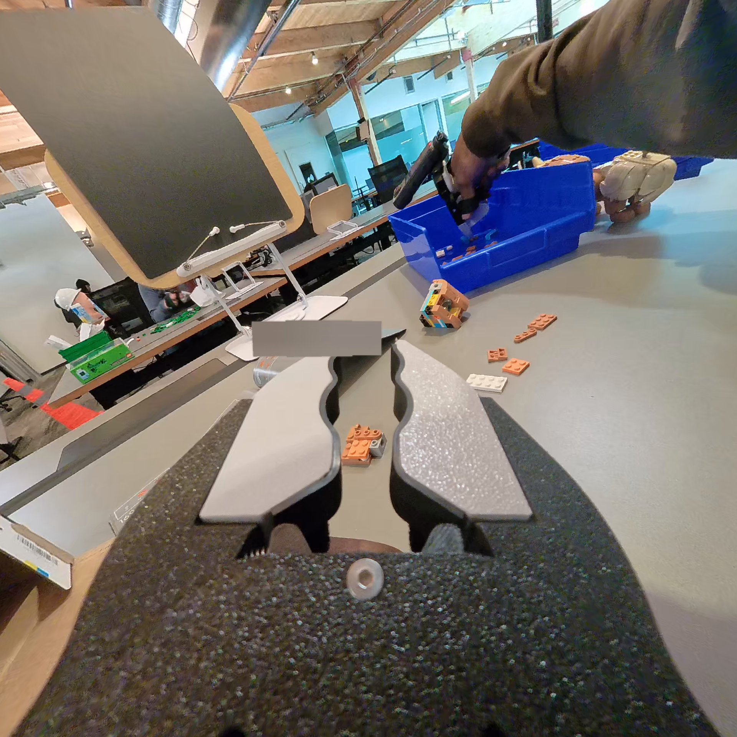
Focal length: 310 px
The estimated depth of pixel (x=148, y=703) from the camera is 0.038 meters.
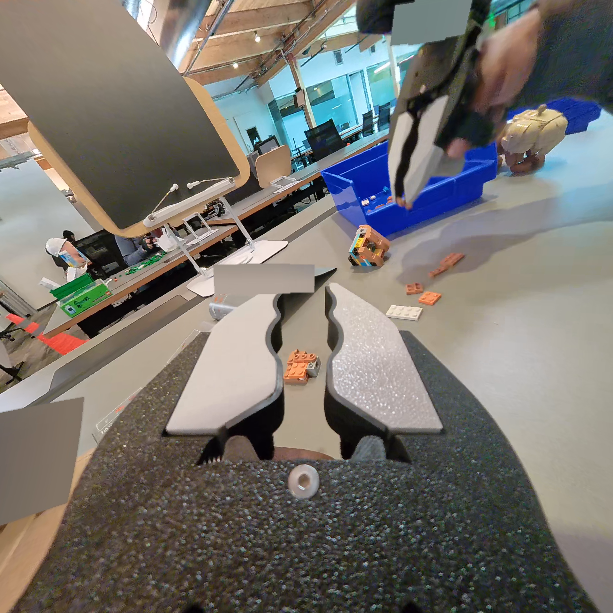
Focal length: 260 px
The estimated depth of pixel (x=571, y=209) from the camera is 0.300 meters.
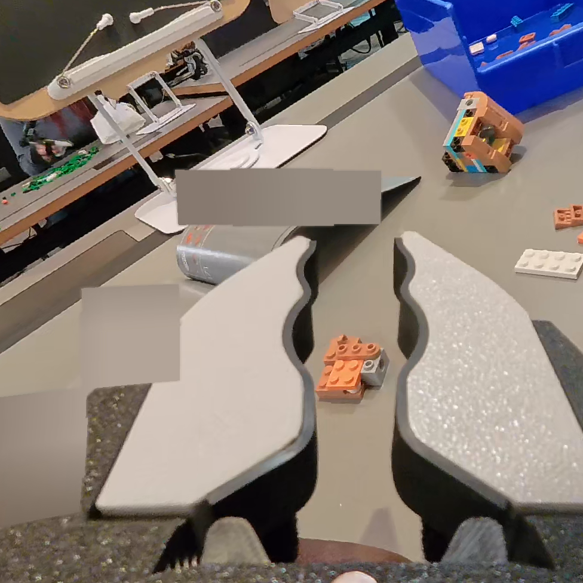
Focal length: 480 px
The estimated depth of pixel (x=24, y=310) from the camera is 0.535 meters.
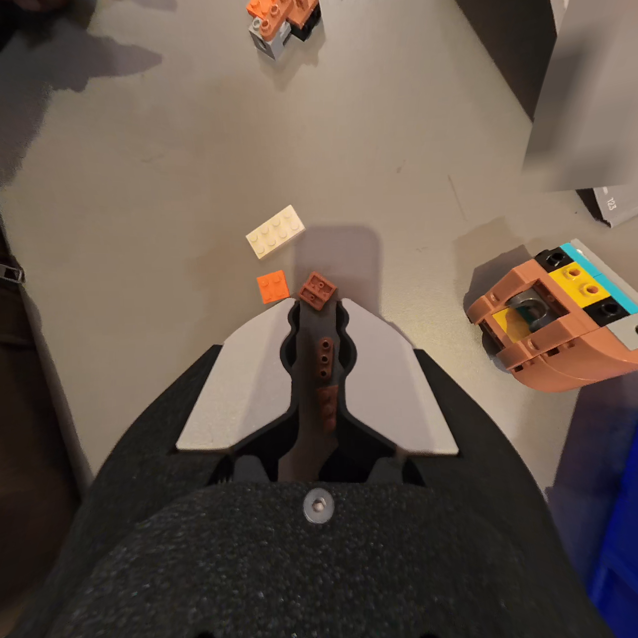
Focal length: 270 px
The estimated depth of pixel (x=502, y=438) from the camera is 0.067 meters.
